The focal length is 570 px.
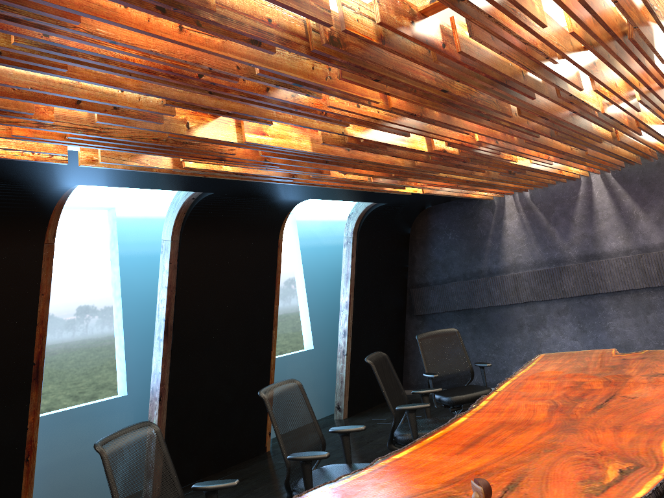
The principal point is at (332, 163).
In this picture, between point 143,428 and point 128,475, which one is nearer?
point 128,475

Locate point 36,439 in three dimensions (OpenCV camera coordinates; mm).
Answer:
(-2660, 2488, 5122)

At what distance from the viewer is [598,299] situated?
8.02m

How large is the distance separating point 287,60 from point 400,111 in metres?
1.18

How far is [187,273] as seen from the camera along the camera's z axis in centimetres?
636

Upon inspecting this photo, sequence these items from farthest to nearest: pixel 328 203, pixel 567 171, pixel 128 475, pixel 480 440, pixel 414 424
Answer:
pixel 328 203 → pixel 567 171 → pixel 414 424 → pixel 480 440 → pixel 128 475

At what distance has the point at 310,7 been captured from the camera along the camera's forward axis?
93.4 inches

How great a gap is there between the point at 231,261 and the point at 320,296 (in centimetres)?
313

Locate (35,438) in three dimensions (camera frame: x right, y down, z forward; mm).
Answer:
(-2667, 2472, 5112)

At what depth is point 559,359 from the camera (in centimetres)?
591

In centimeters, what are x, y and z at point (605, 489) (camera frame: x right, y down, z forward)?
(116, 138, 241)

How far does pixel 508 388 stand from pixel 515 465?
2.09 m

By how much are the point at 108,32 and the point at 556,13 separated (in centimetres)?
326

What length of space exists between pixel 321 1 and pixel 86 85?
130cm

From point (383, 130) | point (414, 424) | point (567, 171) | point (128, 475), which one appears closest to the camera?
point (128, 475)

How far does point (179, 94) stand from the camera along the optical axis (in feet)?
10.0

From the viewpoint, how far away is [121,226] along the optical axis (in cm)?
712

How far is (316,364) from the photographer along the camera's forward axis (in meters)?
9.12

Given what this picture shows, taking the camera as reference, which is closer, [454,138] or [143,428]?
[143,428]

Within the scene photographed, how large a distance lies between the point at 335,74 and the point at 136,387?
5240 mm

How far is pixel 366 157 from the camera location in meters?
5.07

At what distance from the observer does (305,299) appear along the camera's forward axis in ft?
30.7

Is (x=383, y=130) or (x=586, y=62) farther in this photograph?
(x=383, y=130)
